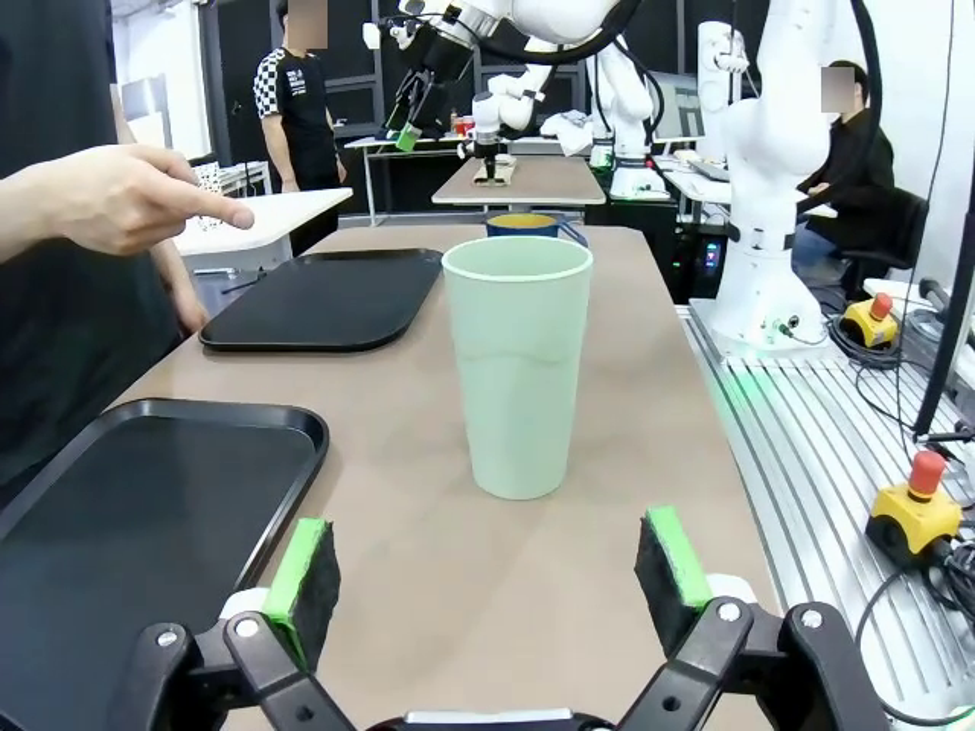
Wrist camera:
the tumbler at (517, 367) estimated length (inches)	7
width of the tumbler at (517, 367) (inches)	3
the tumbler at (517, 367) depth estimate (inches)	12
